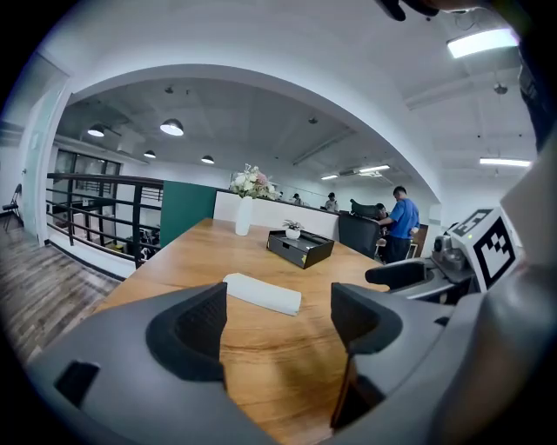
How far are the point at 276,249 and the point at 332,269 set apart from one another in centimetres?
23.2

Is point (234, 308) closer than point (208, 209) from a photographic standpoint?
Yes

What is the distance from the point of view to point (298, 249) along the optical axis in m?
0.45

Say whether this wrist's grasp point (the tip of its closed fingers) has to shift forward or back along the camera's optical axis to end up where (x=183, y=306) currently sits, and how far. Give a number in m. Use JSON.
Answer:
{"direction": "back", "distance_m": 0.066}

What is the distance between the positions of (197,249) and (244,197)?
1.099 ft

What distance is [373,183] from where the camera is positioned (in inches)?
178.11

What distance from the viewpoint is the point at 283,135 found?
12.114 ft

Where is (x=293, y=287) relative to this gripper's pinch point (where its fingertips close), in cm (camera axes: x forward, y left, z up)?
(21.0, -2.7, -11.8)

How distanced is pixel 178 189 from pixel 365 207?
5.368 feet

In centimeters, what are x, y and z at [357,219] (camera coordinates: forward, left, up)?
(117.5, -74.9, 2.4)

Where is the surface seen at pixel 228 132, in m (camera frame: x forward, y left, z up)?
(3.663, 1.710, 2.953)

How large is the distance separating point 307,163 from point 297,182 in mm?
903

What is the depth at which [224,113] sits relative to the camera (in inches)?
108.34

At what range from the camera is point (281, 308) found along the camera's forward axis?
0.748 ft

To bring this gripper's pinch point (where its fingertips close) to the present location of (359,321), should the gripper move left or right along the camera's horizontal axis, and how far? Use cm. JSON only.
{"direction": "right", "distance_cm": 3.0}

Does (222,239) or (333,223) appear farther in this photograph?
(333,223)

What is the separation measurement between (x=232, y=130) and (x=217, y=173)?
1.71 metres

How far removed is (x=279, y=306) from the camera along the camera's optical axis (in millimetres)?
230

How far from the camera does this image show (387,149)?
1516 millimetres

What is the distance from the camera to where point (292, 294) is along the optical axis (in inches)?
10.15

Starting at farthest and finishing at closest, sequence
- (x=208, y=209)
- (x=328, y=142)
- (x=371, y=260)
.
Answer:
(x=328, y=142) → (x=208, y=209) → (x=371, y=260)

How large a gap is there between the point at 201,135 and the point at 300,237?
5.25 metres

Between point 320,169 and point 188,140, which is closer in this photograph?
point 188,140

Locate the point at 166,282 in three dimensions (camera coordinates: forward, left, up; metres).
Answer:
(0.214, 0.243, -0.129)

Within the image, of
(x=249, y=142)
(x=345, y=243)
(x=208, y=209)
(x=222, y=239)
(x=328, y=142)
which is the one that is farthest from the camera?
(x=249, y=142)

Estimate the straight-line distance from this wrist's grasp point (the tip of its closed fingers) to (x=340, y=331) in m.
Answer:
0.06

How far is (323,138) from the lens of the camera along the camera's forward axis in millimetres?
3513
